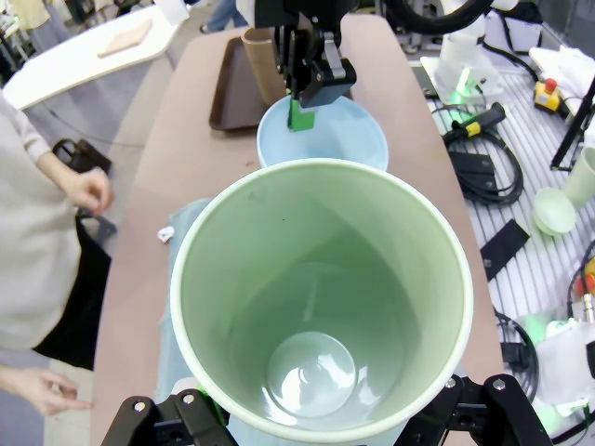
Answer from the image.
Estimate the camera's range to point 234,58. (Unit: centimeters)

79.0 cm

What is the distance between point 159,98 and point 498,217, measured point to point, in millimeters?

2455 mm

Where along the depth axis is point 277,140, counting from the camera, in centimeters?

29.8 cm

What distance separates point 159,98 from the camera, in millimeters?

2323 mm

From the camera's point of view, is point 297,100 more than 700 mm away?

no

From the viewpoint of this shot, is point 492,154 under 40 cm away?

no

